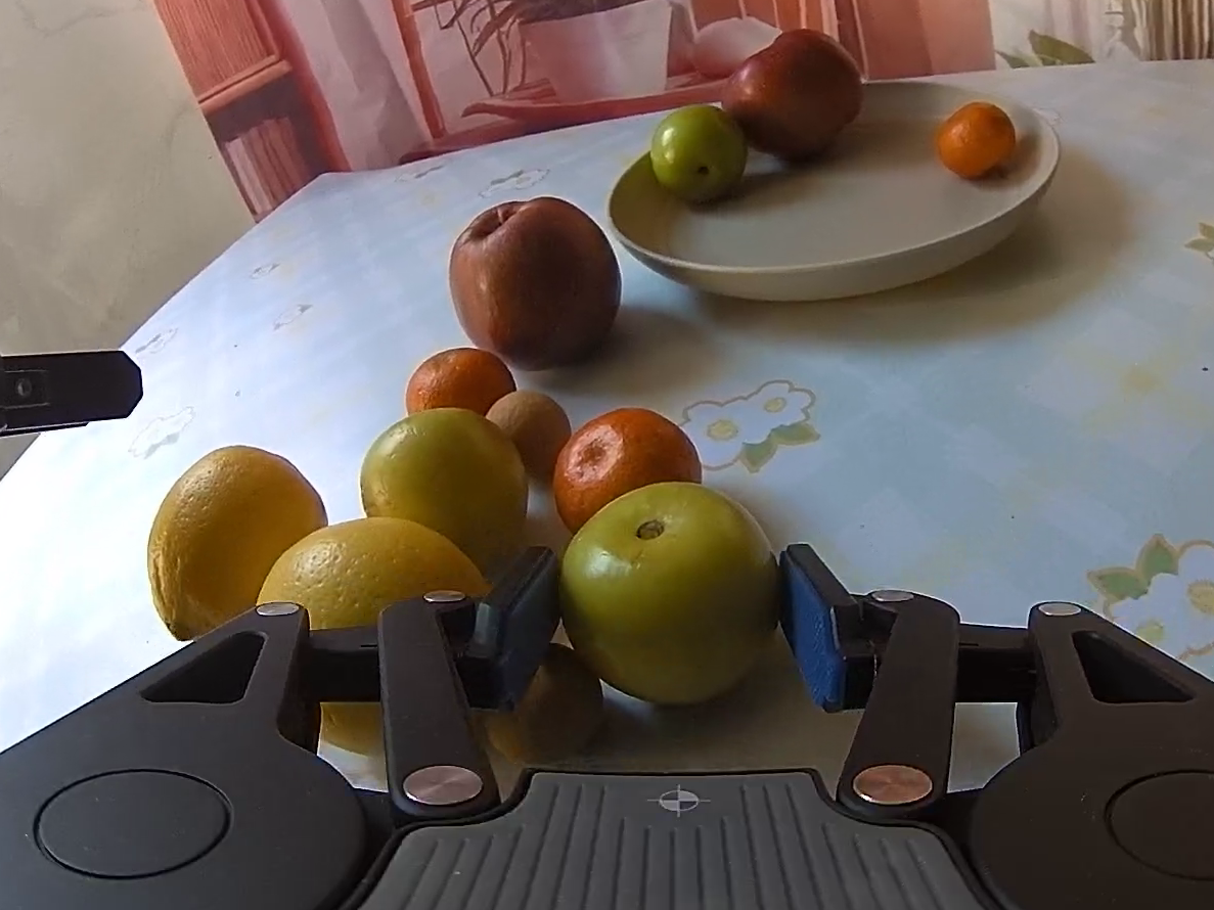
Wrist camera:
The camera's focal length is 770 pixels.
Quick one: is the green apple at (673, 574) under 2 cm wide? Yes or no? No
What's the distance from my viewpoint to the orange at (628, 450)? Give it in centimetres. 18.7 cm
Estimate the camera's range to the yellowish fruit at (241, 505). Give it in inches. 7.3 in
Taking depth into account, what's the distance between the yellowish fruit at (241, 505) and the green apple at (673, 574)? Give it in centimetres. 13.5 cm
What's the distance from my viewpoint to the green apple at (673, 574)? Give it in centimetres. 12.4 cm
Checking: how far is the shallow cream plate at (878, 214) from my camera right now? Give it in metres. 0.308 m
